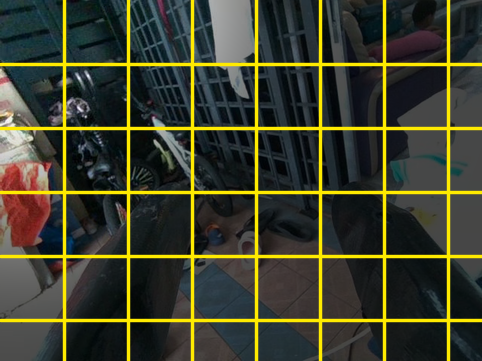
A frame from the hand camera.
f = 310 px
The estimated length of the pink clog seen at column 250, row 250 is 0.17m.
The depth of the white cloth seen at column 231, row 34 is 1.22m.
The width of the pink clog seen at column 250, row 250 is 0.10m.
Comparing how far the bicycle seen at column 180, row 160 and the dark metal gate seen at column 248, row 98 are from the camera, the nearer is the dark metal gate.
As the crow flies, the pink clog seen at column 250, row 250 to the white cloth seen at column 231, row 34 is 0.89m.
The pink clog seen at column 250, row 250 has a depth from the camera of 1.32m.
